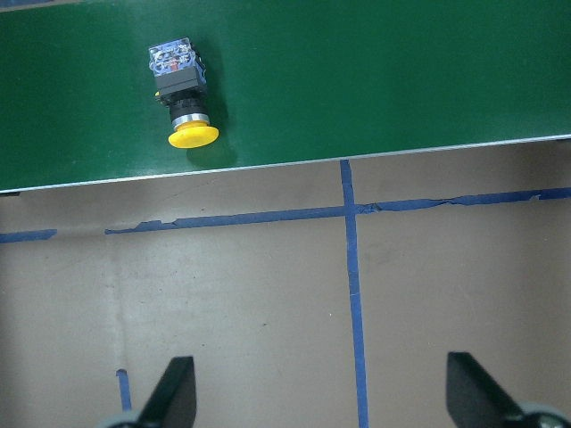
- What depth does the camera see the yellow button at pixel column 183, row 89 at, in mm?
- 311 mm
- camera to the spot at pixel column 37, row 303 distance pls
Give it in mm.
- 429 mm
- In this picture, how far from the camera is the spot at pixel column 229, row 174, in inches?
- 16.1 in
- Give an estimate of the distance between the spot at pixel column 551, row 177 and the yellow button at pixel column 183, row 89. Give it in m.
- 0.346 m
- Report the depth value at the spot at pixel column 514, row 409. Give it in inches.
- 4.3 in
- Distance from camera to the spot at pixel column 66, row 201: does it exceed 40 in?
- no
